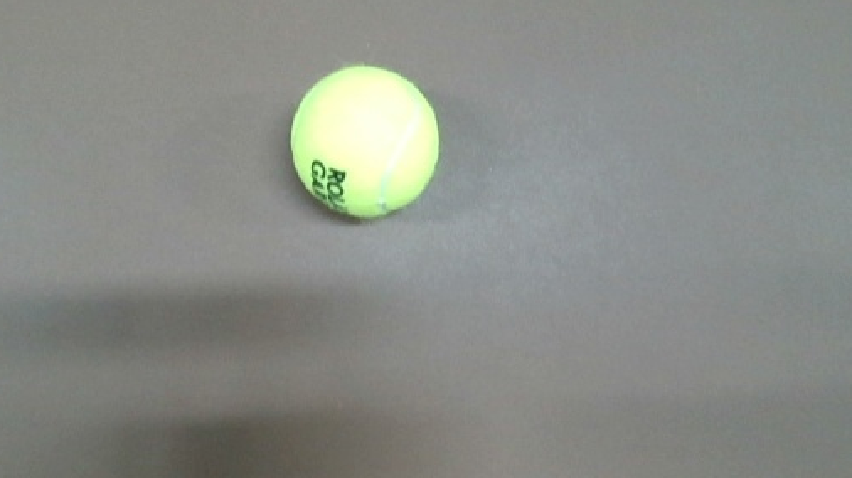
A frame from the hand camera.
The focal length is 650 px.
* **the tennis ball at pixel (364,128) distance from lens:** 27.3 cm
* **the tennis ball at pixel (364,128) physical width:** 6.5 cm
